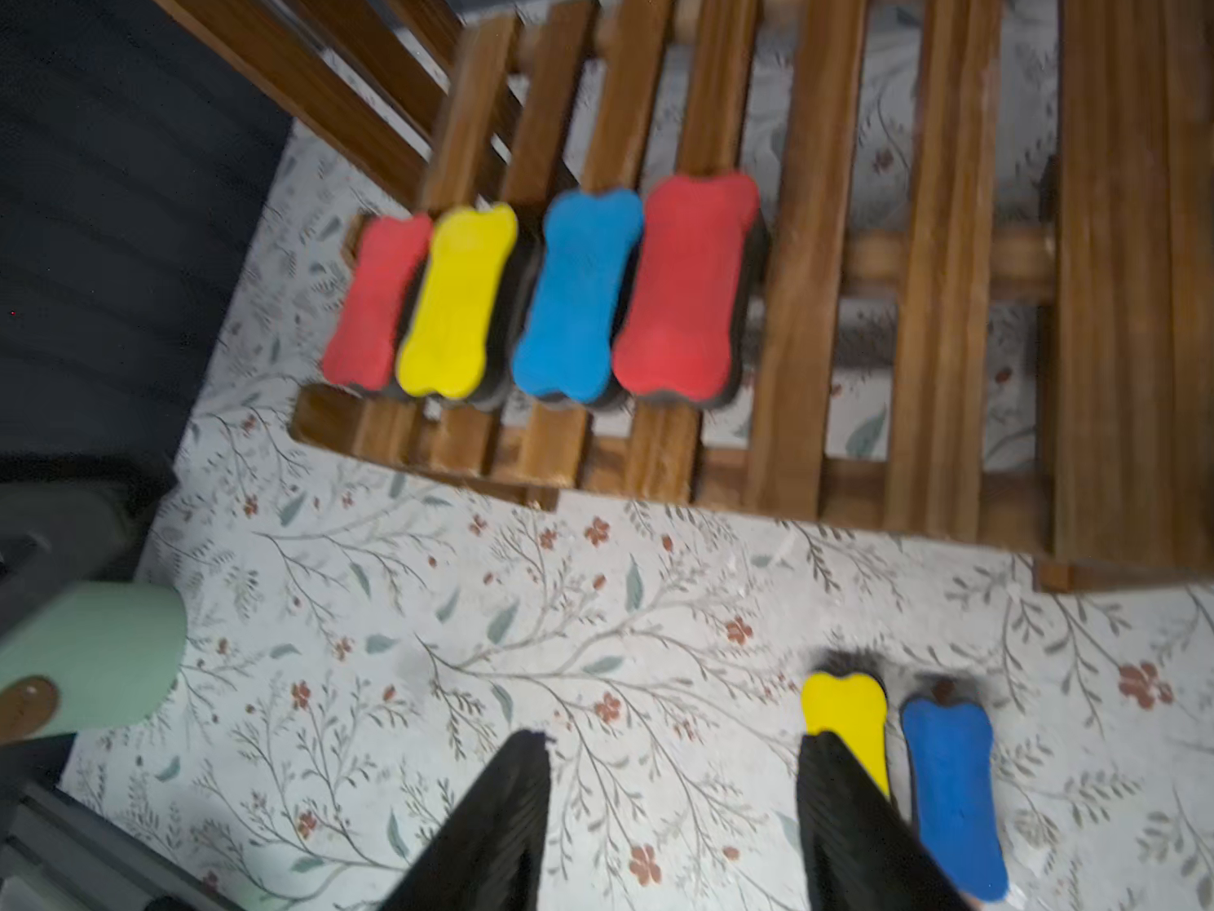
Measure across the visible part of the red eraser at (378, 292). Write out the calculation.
Actual span ≈ 6.7 cm
Edges: (352, 386), (399, 218)
Span in the image = √((399 - 352)² + (386 - 218)²) = 174 px
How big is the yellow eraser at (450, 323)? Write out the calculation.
Actual span ≈ 6.8 cm
Edges: (435, 393), (477, 211)
Span in the image = √((477 - 435)² + (393 - 211)²) = 187 px
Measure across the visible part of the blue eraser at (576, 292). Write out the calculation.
Actual span ≈ 7.0 cm
Edges: (558, 399), (594, 196)
Span in the image = √((594 - 558)² + (399 - 196)²) = 206 px
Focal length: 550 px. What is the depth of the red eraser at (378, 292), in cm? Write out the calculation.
Depth = focal length × actual span / span in the image = 550 × 6.7 / 174 = 21.2 cm
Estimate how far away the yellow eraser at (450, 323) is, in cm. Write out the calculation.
Depth = focal length × actual span / span in the image = 550 × 6.8 / 187 = 20.0 cm
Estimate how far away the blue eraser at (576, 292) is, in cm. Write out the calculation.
Depth = focal length × actual span / span in the image = 550 × 7.0 / 206 = 18.7 cm
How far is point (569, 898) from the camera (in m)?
0.299
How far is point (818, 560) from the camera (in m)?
0.300
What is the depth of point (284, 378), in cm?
49.6
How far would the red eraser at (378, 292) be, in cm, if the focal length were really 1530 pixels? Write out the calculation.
Depth = focal length × actual span / span in the image = 1530 × 6.7 / 174 = 58.9 cm
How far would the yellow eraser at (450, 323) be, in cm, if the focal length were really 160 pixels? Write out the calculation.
Depth = focal length × actual span / span in the image = 160 × 6.8 / 187 = 5.8 cm
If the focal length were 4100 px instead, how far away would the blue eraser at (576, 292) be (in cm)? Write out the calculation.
Depth = focal length × actual span / span in the image = 4100 × 7.0 / 206 = 139.3 cm
